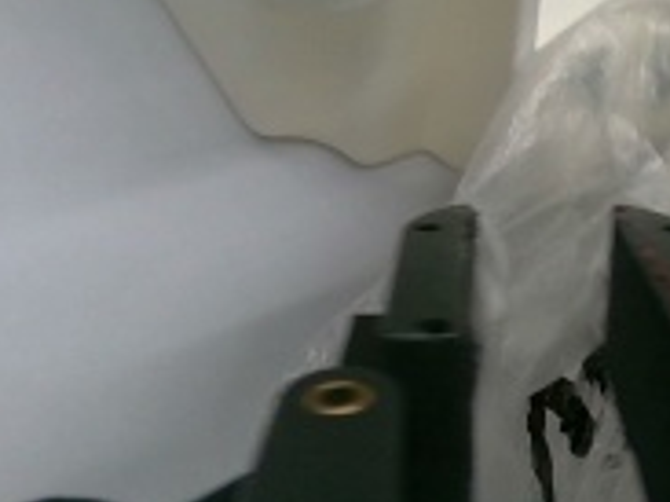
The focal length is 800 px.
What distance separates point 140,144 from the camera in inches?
6.21

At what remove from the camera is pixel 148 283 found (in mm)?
142

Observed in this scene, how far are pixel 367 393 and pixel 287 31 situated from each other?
0.07m

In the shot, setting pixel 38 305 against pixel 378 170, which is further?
pixel 378 170

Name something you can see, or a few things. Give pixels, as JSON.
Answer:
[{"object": "clear plastic bag", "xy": [642, 122]}]

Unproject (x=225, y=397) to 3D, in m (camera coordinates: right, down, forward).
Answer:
(-0.017, 0.023, 0.133)

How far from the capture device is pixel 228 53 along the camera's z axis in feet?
0.49

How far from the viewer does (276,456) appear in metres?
0.07

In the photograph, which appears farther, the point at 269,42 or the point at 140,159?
the point at 140,159

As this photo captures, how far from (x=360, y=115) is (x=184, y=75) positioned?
0.04 m

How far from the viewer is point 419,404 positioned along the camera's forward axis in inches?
3.01

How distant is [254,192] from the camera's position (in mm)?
155

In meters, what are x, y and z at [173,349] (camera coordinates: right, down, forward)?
(-0.026, 0.016, 0.136)

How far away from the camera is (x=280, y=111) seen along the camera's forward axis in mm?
150

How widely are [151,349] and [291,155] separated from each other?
4.7 centimetres

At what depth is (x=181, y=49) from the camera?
0.563 feet

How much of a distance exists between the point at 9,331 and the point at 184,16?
70mm

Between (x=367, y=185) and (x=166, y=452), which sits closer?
(x=166, y=452)
